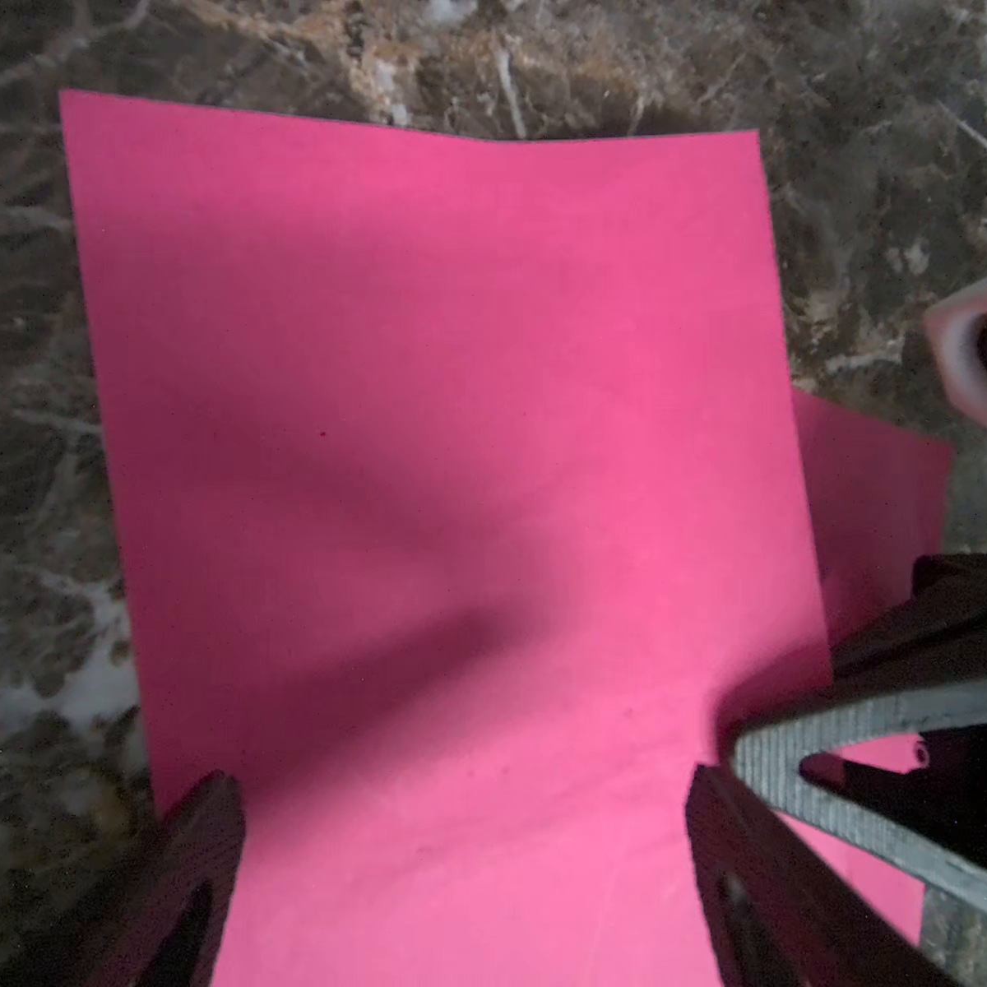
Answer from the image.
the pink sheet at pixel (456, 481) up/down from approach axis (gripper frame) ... Up by 0.036 meters.
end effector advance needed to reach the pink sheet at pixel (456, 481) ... 0.040 meters.
